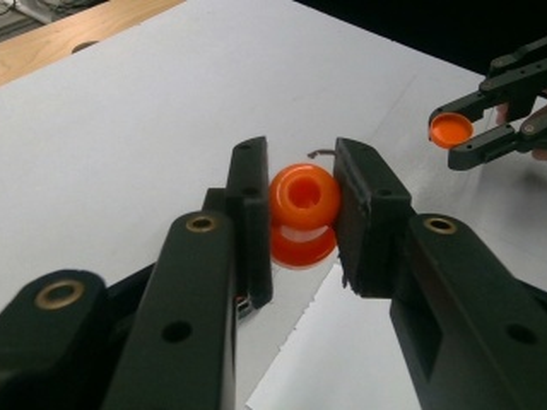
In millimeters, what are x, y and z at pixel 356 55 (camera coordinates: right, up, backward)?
(99, 179, -441)

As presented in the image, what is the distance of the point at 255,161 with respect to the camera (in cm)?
9.5

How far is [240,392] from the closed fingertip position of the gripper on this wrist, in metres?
0.14

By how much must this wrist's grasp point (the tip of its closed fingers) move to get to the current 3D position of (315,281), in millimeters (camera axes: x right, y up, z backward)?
(23, -55, -139)

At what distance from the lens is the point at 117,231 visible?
0.821 ft

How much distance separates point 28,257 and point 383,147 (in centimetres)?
29.1

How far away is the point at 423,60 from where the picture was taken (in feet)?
1.49

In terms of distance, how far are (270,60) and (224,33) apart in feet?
0.23

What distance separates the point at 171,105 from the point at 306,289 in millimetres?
210

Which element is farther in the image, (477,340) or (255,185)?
(255,185)

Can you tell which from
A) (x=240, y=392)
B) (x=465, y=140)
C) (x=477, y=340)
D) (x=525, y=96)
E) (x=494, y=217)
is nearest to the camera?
(x=477, y=340)

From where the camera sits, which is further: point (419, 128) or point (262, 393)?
point (419, 128)

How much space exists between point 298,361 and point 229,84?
0.887 ft

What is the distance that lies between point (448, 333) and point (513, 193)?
32.8 centimetres

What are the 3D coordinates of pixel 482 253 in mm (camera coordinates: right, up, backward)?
(38, -9, -67)

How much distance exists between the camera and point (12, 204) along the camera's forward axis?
0.25 m

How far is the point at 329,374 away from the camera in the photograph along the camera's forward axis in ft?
0.69

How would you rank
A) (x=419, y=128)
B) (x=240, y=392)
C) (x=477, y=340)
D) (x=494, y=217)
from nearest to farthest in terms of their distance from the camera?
(x=477, y=340)
(x=240, y=392)
(x=494, y=217)
(x=419, y=128)

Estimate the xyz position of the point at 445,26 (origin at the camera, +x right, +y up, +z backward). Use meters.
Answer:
(0.251, 0.261, -0.537)

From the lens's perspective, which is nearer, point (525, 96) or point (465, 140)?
point (465, 140)

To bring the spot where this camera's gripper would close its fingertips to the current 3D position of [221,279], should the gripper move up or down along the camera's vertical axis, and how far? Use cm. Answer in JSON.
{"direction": "down", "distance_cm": 1.7}

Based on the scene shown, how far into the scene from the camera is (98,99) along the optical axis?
1.083 feet

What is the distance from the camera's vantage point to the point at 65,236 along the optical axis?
243 millimetres

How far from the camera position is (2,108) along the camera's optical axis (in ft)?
1.01

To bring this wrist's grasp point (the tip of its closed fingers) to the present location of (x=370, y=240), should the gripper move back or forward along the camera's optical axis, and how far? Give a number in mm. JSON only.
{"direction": "back", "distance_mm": 25}

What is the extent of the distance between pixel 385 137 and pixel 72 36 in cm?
36.6

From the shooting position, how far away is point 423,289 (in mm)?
69
